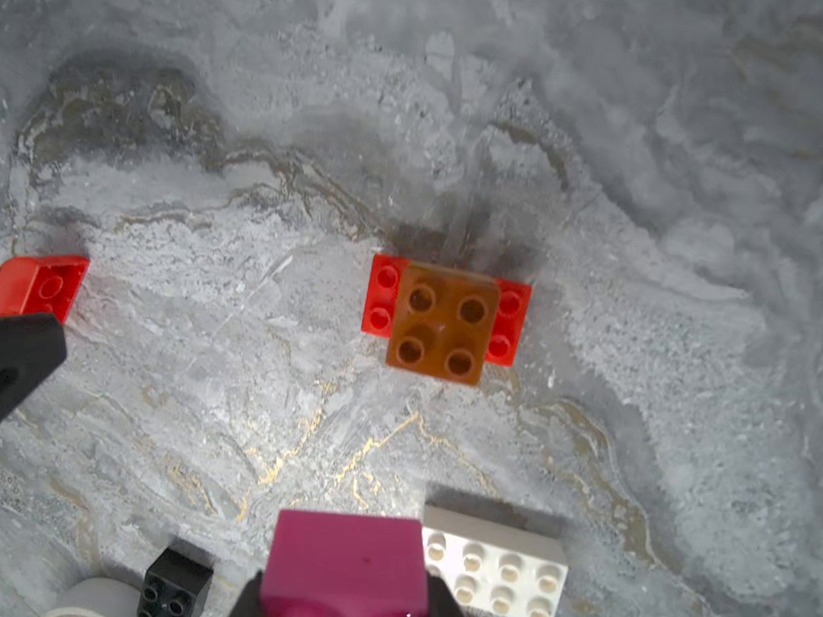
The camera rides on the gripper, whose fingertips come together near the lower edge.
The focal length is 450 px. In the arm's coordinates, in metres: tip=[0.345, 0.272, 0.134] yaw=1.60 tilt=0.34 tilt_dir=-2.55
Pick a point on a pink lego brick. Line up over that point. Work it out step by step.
Pink lego brick: pixel (345, 603)
Spot straight below the gripper: (351, 605)
Offset right in the image ≈ 0.000 m
Offset up in the image ≈ 0.008 m
Image right, in the arm's axes = (cos(yaw), sin(yaw)) = (cos(1.60), sin(1.60)) = (-0.029, 1.000)
Image up, in the arm's axes = (-sin(yaw), cos(yaw)) = (-1.000, -0.029)
Move = offset right * image right + offset up * image up = 0.000 * (-0.029, 1.000) + 0.008 * (-1.000, -0.029) = (-0.008, 0.000) m
New position = tip + move = (0.345, 0.272) + (-0.008, 0.000) = (0.337, 0.272) m
Length of the move = sqrt((-0.008)^2 + 0.000^2) = 0.008 m
Lined up to begin with (within 0.02 m)? 0.008 < 0.02, so yes
